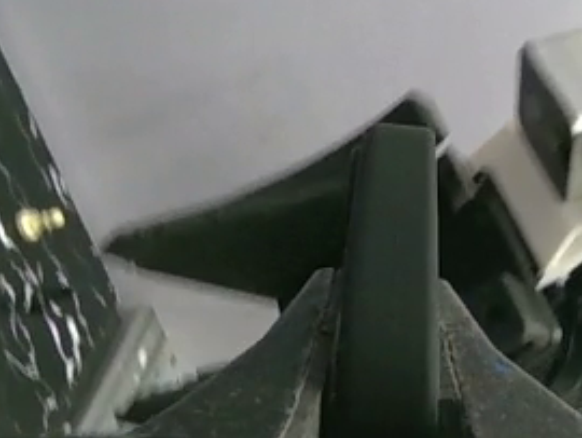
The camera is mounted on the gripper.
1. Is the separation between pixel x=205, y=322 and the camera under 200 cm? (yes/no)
Yes
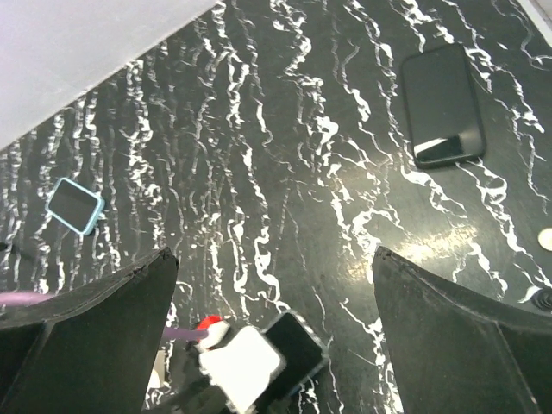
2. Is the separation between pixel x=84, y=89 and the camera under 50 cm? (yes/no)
No
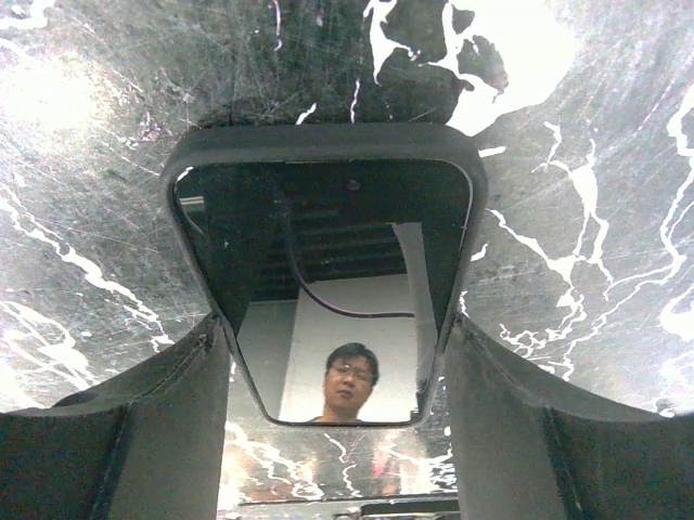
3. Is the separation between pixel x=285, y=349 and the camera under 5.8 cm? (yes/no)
No
